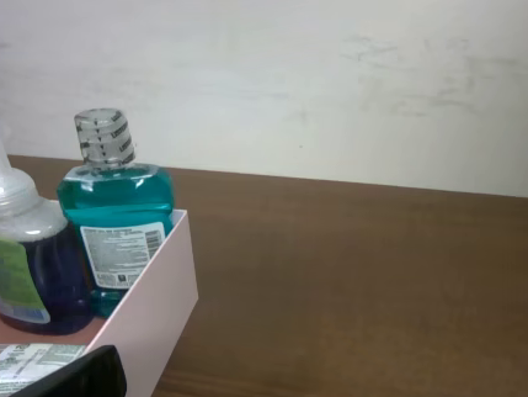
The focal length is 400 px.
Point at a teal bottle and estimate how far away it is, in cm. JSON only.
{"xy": [115, 191], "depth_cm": 27.8}
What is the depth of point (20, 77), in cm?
60.4
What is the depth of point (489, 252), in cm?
47.1
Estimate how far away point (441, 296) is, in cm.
39.5
